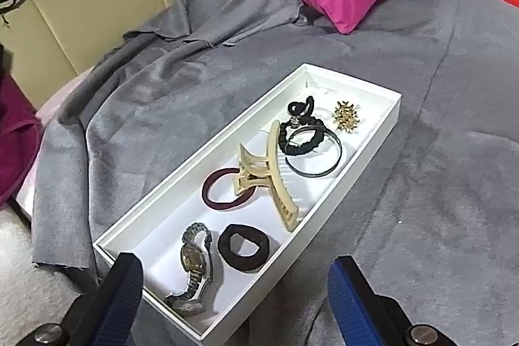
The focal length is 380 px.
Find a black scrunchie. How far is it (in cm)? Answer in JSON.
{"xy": [243, 248], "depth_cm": 33.0}
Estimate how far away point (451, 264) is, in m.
0.29
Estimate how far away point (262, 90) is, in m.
0.51
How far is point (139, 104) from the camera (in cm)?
52.2
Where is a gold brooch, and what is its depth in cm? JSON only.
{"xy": [347, 116], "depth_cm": 42.7}
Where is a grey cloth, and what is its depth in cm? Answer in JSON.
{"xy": [500, 219], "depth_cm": 30.5}
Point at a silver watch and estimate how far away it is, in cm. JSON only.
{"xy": [194, 265], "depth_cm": 31.2}
